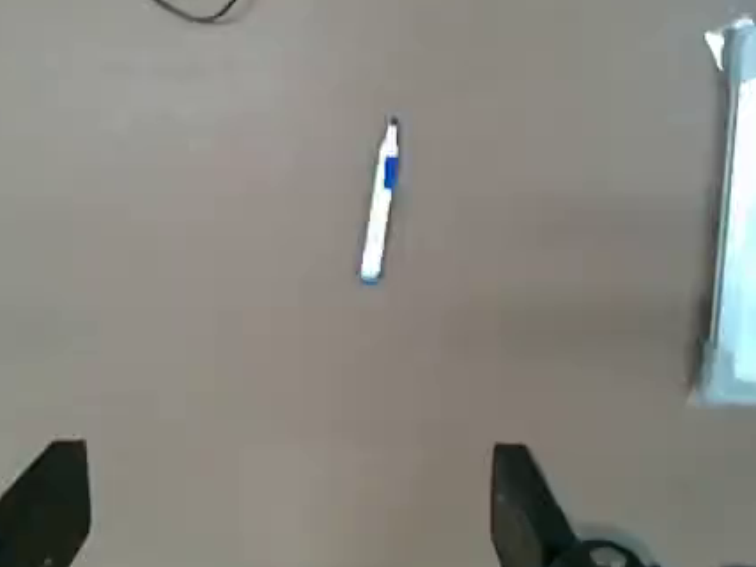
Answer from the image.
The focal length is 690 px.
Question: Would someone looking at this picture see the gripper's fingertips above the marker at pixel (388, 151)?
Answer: no

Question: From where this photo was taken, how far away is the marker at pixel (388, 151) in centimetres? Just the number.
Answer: 56.1

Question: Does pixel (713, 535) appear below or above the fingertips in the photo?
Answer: below

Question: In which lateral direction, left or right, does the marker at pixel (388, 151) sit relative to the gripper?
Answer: right

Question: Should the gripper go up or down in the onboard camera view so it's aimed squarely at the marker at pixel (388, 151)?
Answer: up

